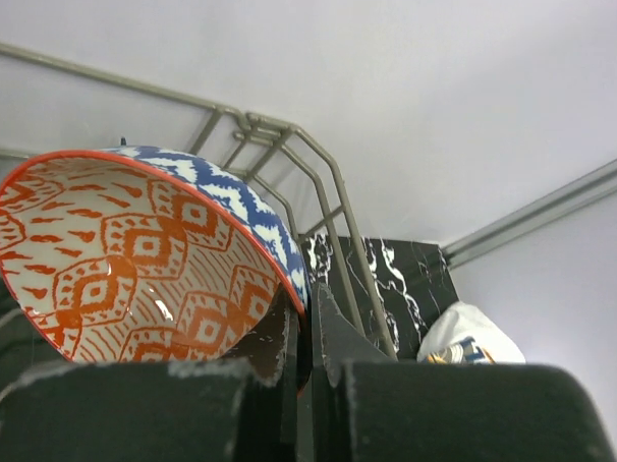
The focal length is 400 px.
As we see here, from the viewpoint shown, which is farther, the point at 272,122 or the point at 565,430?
the point at 272,122

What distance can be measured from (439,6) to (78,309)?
0.234 metres

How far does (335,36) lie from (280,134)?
0.077m

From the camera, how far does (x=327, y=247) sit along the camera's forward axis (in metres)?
0.470

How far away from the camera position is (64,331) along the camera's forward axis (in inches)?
6.13

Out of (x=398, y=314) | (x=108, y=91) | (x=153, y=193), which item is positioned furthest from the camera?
(x=398, y=314)

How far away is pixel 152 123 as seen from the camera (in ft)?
0.806

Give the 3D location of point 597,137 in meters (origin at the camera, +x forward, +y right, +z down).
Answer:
(0.411, 0.299, -0.097)

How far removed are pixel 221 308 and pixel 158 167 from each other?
0.263ft

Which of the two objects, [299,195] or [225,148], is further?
[299,195]

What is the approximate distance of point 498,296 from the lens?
1.927 feet

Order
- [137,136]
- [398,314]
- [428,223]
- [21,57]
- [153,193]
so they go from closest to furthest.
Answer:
[153,193] → [21,57] → [137,136] → [398,314] → [428,223]

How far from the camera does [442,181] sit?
0.420 metres

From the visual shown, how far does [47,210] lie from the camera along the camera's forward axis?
0.138 meters

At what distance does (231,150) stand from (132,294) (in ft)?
0.470

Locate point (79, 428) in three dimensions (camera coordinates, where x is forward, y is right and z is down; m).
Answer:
(0.030, -0.018, 0.015)

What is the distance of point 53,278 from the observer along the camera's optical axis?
152 mm

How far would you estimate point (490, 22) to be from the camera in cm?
23.8

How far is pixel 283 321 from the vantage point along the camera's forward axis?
10.3 cm

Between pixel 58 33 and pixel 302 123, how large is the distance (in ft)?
0.486

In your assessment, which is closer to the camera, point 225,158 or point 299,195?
point 225,158

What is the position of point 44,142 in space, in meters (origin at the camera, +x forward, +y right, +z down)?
(0.238, -0.159, -0.053)

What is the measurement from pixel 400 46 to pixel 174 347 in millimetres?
207
